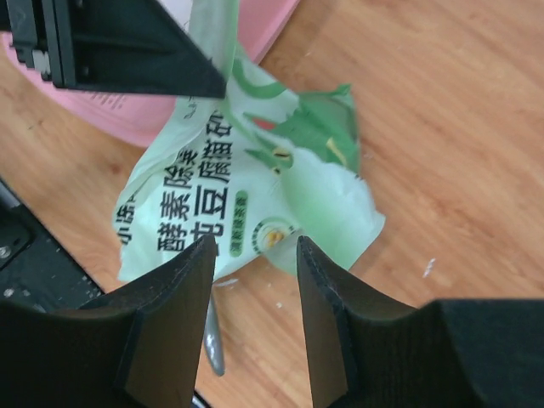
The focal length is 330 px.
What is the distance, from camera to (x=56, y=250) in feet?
1.376

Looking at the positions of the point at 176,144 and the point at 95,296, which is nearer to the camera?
the point at 176,144

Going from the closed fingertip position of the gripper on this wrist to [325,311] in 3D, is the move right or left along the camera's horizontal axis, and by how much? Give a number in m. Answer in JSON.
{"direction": "right", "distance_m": 0.020}

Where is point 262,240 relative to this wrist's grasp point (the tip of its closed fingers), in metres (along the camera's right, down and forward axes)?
(0.000, 0.014, 0.135)

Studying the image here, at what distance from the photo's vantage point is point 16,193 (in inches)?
17.14

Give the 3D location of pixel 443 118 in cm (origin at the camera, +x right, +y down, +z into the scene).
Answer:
(22.9, -11.0, 43.3)

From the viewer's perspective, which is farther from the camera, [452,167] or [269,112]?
[452,167]

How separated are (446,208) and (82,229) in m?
0.464

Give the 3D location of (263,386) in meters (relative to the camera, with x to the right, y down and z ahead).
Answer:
(-0.008, 0.214, 0.381)

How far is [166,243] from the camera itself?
0.899 feet

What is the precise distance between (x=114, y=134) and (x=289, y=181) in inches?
7.99

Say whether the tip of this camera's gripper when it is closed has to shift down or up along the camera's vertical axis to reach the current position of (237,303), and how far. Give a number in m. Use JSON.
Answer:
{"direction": "down", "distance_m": 0.104}

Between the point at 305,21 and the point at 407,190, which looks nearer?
the point at 407,190

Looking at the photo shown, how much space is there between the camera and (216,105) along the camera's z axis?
0.307 m

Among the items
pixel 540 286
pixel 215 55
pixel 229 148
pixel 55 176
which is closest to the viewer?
pixel 215 55

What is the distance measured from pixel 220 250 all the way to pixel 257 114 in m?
0.137

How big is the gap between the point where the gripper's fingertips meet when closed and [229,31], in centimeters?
13.1

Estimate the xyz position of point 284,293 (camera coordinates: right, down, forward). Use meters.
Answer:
(0.018, 0.111, 0.400)

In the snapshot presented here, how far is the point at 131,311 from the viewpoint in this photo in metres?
0.066

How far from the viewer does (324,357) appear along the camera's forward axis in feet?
0.278

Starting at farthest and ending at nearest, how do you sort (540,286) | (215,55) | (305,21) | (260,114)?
(305,21) → (540,286) → (260,114) → (215,55)

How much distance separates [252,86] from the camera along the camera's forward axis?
0.324m

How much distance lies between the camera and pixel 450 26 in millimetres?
458

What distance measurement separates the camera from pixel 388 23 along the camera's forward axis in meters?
0.462

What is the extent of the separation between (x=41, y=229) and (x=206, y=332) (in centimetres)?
26.2

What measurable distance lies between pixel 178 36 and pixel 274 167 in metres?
0.148

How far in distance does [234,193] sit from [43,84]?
0.879 feet
